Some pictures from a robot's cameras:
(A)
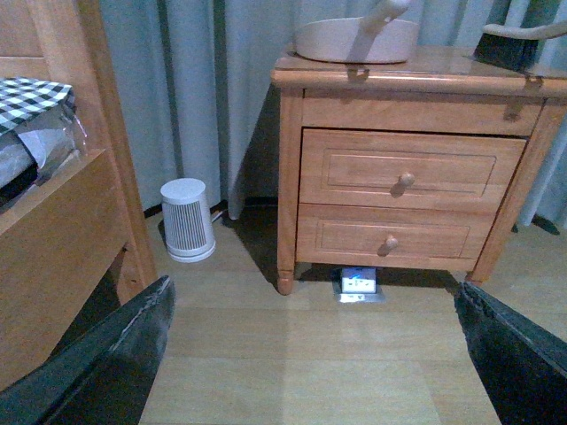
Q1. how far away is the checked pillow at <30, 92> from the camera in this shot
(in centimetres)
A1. about 42.8 cm

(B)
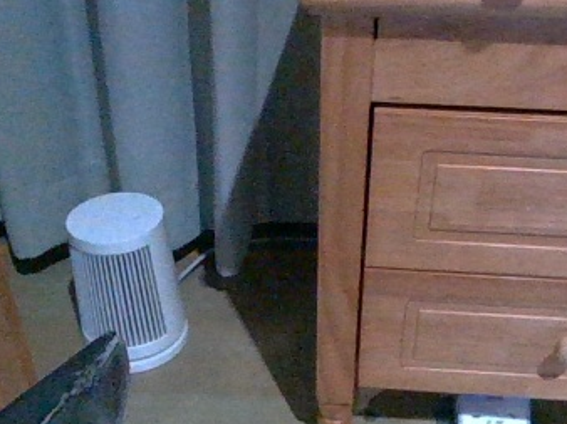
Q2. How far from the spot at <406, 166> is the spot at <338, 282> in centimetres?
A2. about 11.9 cm

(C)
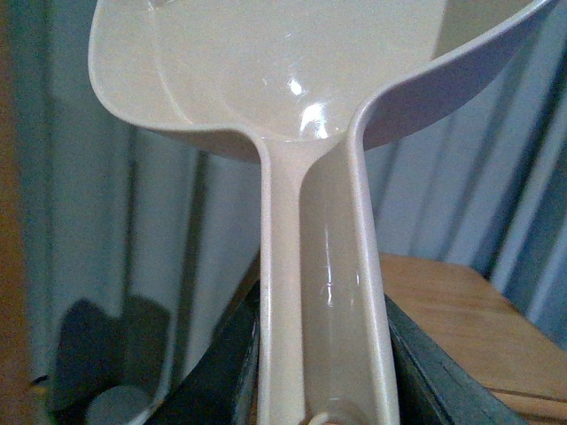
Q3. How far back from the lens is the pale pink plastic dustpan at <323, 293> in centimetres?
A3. about 8.9 cm

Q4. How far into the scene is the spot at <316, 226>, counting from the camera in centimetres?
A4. about 9.8 cm

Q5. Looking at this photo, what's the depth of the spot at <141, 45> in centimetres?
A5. about 20.4 cm

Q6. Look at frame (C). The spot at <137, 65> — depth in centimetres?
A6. about 19.6 cm

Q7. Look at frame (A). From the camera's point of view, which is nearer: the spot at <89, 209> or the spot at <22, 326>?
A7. the spot at <22, 326>

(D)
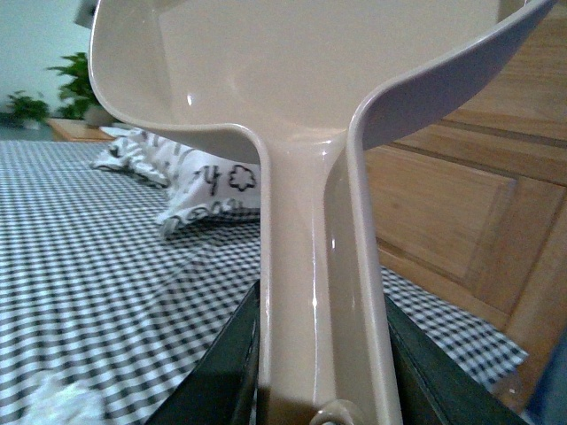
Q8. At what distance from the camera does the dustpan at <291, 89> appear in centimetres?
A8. about 18.6 cm

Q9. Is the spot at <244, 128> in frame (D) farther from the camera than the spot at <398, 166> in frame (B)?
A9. no

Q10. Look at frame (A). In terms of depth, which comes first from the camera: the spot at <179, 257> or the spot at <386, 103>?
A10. the spot at <386, 103>

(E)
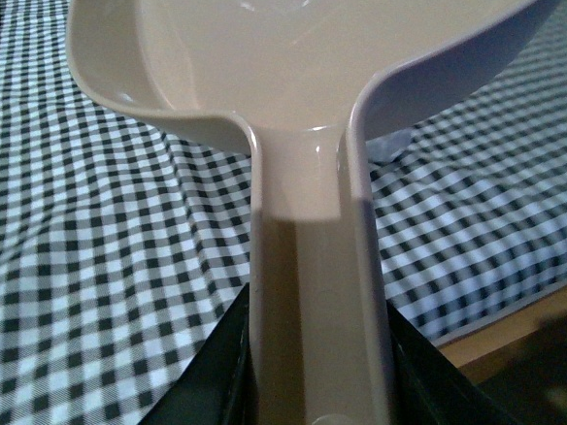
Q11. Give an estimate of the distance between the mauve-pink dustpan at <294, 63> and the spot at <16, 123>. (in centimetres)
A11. about 42.2 cm

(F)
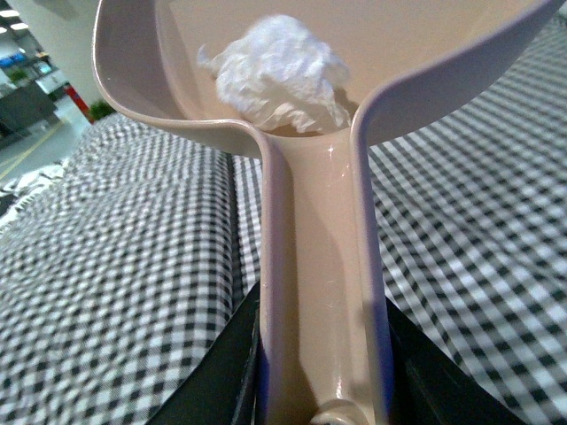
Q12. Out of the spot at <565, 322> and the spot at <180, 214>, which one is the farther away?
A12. the spot at <180, 214>

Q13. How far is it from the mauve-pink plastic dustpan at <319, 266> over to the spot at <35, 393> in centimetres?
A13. about 40.0 cm

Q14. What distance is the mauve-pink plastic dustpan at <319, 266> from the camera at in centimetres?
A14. about 9.6 cm

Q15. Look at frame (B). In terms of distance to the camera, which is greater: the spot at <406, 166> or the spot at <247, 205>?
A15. the spot at <247, 205>

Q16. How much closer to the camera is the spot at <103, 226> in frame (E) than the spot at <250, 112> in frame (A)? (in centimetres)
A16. 55.5 cm

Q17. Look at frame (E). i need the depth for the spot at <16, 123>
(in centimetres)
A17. about 45.3 cm

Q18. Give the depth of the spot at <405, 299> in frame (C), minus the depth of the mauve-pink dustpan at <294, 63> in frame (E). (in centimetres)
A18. 44.9 cm

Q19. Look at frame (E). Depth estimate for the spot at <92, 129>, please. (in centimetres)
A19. about 43.9 cm

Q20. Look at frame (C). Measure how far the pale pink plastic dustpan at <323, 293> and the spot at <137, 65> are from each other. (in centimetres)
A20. about 17.5 cm

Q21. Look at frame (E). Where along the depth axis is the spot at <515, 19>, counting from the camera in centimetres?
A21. about 9.2 cm

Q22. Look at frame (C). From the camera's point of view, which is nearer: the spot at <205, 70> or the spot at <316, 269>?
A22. the spot at <316, 269>

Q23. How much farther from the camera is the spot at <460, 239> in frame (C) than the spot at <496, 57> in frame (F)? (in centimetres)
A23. 67.8 cm

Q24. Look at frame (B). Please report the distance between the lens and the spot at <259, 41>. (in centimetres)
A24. about 83.4 cm

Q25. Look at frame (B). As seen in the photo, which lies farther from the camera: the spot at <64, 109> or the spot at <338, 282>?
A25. the spot at <64, 109>

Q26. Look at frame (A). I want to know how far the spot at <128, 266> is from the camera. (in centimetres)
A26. about 61.4 cm

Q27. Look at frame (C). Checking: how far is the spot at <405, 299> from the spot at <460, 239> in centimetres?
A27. about 24.4 cm

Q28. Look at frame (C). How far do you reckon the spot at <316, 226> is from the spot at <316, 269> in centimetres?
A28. about 1.2 cm

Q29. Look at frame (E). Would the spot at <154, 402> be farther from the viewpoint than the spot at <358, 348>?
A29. yes

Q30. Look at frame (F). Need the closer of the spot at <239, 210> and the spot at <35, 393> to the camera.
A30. the spot at <35, 393>

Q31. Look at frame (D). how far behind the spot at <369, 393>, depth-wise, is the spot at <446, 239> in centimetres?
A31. about 62.4 cm

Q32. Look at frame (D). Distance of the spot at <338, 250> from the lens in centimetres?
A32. about 9.0 cm

